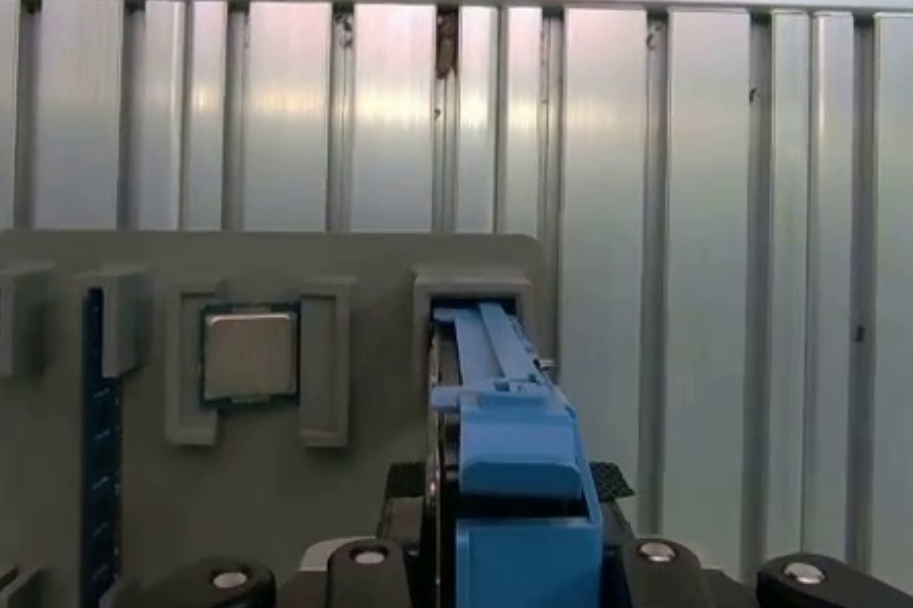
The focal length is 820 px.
Q1. Does the small silver chip measure wider than 5 centimeters across? Answer in JSON.
A1. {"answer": false}

